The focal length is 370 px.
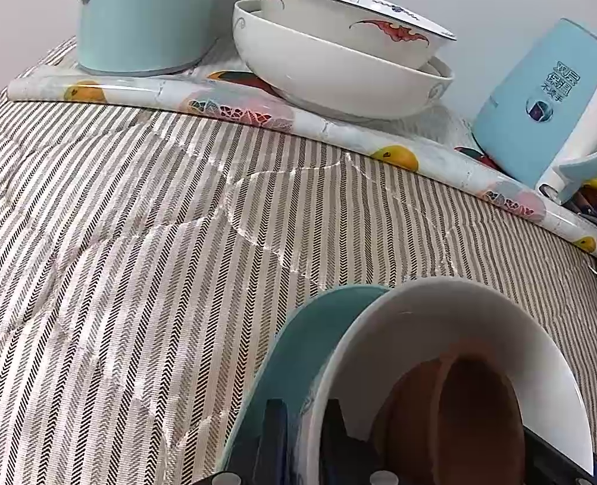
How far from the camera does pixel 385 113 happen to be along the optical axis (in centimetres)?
26.4

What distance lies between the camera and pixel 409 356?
12.3 centimetres

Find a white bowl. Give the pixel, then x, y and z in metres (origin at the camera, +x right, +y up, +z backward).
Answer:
[453, 321], at (0.057, -0.027, -0.122)

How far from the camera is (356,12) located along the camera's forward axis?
210 millimetres

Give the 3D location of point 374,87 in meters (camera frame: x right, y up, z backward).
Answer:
(0.051, 0.110, -0.236)

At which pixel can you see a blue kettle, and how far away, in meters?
(566,107), 0.269 meters

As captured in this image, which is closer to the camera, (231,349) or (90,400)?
(90,400)

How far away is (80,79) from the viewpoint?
23.1 cm

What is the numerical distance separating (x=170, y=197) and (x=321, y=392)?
0.161 metres

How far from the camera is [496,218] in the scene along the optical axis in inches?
11.60

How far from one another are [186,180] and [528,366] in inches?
8.13

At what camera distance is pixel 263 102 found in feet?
0.843

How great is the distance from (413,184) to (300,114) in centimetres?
10.2

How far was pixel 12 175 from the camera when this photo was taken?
7.35 inches

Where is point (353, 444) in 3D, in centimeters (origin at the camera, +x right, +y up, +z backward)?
(1.4, -5.0, -8.0)

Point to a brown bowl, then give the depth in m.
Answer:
(471, 428), 0.110 m

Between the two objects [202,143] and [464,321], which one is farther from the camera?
[202,143]

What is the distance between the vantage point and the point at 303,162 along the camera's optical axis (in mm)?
255

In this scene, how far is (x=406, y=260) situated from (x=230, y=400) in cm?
13.8

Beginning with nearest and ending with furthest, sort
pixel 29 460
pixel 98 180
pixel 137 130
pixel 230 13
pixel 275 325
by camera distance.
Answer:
pixel 29 460, pixel 275 325, pixel 98 180, pixel 137 130, pixel 230 13

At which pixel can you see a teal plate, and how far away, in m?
(287, 357), 0.119 m
